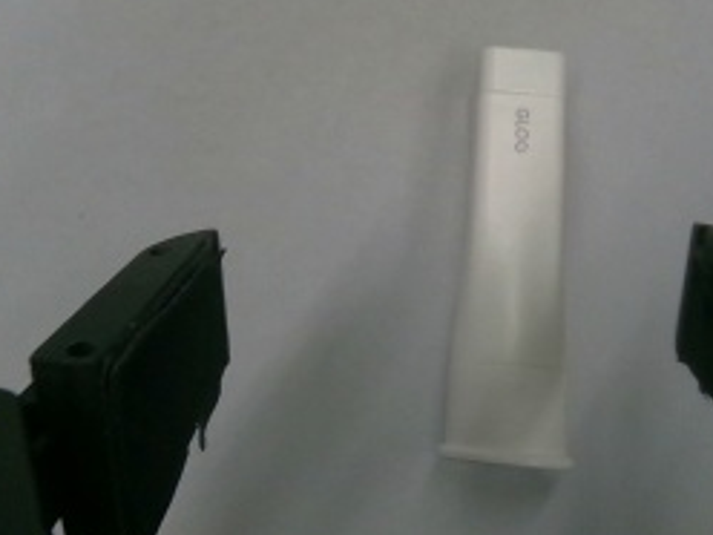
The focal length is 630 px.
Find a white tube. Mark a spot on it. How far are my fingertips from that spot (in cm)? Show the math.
Where the fingertips would meet: at (441, 268), depth ~ 11.4 cm
White tube: at (507, 349), depth ~ 12.2 cm
Forward = object depth - fingertip depth = 12.2 - 11.4 = 0.8 cm
Right of the fingertips ~ 1.4 cm
Down from the fingertips ~ 1.6 cm
Distance = sqrt(forward**2 + right**2 + down**2) = sqrt(0.8**2 + 1.4**2 + 1.6**2) = 2.3 cm
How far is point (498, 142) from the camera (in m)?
0.135
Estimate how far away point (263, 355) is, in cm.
14.4
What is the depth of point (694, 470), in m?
0.138
